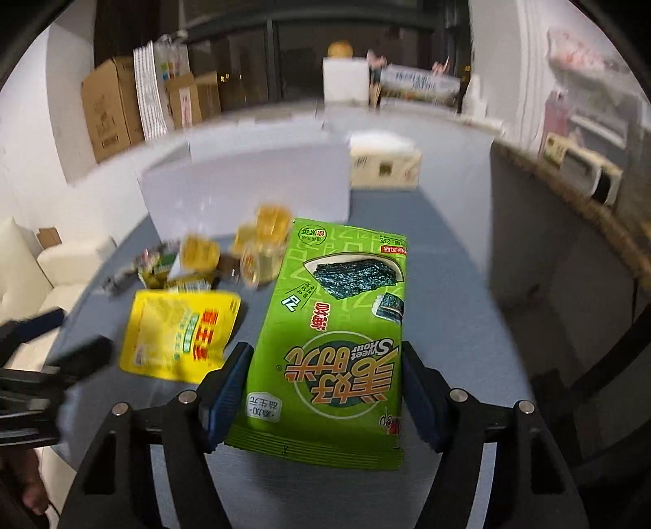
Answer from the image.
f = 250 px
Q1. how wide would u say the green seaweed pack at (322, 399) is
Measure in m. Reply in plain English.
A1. For the green seaweed pack at (322, 399), the width is 0.065 meters.

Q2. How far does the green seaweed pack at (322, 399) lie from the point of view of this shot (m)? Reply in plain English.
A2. The range from the camera to the green seaweed pack at (322, 399) is 0.096 meters.

